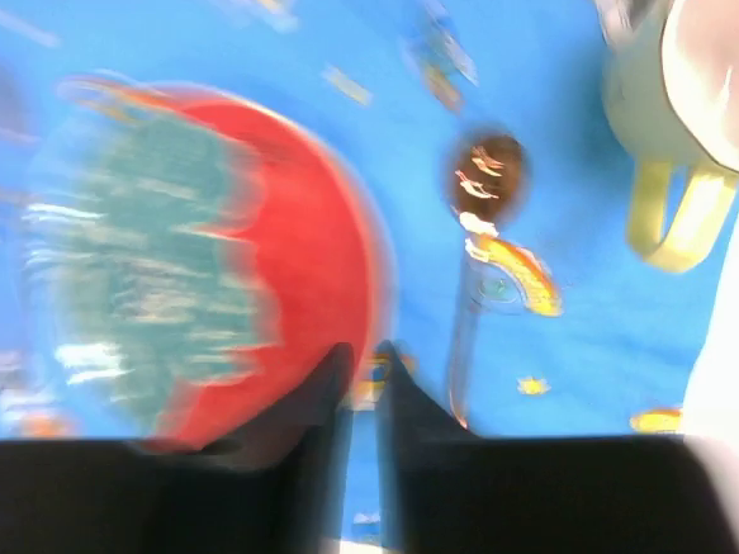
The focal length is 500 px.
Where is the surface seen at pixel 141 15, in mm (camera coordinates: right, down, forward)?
(-143, -164, 317)

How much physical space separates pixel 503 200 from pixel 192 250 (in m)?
0.196

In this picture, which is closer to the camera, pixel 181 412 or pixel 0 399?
pixel 181 412

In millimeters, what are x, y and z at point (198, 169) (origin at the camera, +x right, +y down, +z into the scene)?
(-105, -66, 310)

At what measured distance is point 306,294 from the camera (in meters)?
0.311

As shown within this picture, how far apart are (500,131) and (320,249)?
0.408 ft

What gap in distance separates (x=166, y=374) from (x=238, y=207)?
0.124 meters

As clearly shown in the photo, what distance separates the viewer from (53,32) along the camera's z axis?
13.06 inches

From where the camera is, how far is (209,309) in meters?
0.328

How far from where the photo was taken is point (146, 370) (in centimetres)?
33.8

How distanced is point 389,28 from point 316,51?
1.77 inches

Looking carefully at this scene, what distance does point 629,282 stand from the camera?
0.278 metres

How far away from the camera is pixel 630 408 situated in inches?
11.35

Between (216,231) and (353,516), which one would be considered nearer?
(353,516)

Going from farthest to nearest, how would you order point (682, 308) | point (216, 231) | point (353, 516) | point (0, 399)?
point (0, 399)
point (216, 231)
point (682, 308)
point (353, 516)

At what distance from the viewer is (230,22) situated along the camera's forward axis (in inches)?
12.03

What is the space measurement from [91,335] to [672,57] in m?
0.368

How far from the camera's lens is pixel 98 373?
35.9 centimetres

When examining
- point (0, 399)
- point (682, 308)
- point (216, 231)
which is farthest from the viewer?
point (0, 399)

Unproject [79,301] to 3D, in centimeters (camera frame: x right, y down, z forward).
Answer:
(-20.2, 1.7, 35.0)

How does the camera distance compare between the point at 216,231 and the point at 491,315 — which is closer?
the point at 491,315

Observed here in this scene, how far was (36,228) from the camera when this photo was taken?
35.5cm

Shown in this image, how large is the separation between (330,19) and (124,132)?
152mm
